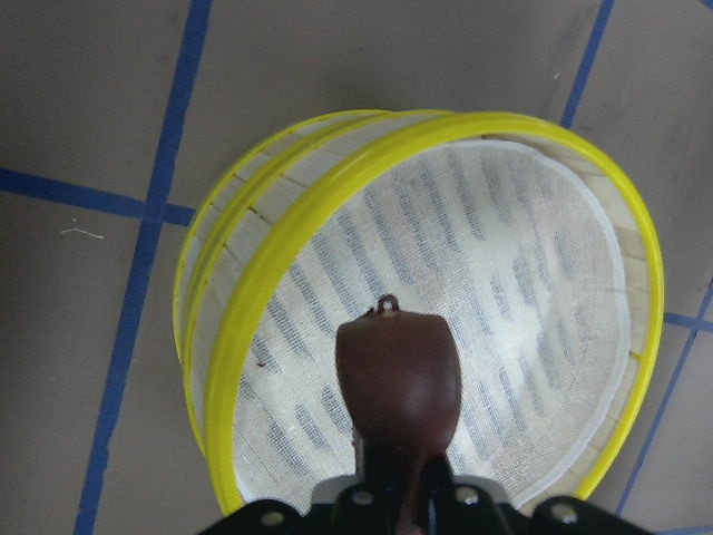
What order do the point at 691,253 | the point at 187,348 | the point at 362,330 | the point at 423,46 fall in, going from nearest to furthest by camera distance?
the point at 362,330, the point at 187,348, the point at 423,46, the point at 691,253

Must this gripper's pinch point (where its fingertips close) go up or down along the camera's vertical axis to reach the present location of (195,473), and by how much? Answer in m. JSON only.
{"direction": "down", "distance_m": 0.066}

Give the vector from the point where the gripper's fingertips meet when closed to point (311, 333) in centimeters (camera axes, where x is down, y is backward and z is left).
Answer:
(-3.0, -5.8, 3.3)

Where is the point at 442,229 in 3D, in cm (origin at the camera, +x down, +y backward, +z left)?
(-1.7, -23.1, -3.7)

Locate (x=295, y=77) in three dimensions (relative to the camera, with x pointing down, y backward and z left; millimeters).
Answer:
(-100, -271, 35)

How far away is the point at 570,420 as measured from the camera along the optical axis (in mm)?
287

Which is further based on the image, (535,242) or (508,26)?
(508,26)

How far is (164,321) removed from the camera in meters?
0.28

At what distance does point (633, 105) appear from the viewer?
1.228 ft

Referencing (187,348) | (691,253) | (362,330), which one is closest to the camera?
(362,330)

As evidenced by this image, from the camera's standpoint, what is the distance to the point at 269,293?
16.9cm

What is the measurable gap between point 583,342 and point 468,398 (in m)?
0.07

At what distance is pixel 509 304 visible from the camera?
0.857 feet

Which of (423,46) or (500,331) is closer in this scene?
(500,331)

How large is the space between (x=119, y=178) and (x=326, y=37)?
0.13 m

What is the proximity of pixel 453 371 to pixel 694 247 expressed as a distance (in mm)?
411

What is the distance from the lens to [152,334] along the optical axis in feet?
0.91

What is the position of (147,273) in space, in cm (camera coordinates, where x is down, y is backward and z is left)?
(0.4, -26.8, 11.1)

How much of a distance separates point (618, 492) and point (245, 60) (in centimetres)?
51.6

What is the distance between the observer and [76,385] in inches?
10.60

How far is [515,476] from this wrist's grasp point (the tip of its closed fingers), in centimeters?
16.0

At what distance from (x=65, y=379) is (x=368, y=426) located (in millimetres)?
203

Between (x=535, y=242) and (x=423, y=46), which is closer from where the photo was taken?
(x=535, y=242)

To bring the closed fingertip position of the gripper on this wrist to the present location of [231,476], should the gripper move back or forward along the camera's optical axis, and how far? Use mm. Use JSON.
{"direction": "forward", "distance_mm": 24}

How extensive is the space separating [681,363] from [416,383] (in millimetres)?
464

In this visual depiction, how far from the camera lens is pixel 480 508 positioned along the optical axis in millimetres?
109

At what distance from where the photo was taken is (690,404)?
1.696ft
